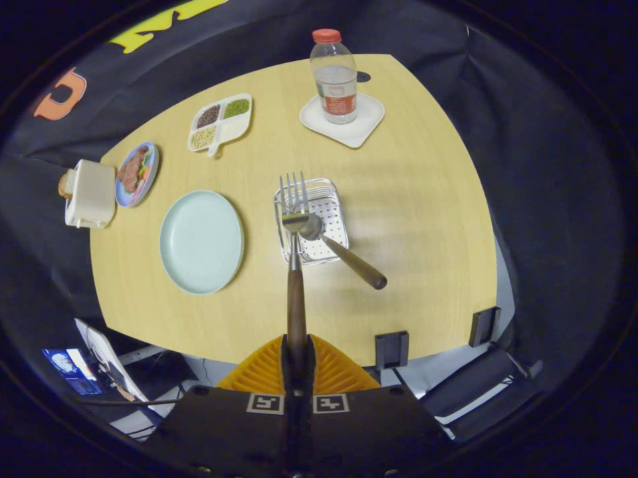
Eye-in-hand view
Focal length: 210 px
Query: Out of the round wooden table at pixel column 419, row 219 and the pale green plate at pixel column 201, row 241, which is closer in?
Result: the round wooden table
Query: Given pixel column 400, row 287 and pixel column 283, row 142, return the one closer to the camera.
Result: pixel column 400, row 287
Query: the depth at pixel column 339, row 296? A rough figure will do.
Result: 318 mm
Query: how far pixel column 400, row 287 from the pale green plate at pixel column 201, row 241
A rough figure will do.
Result: 357 mm
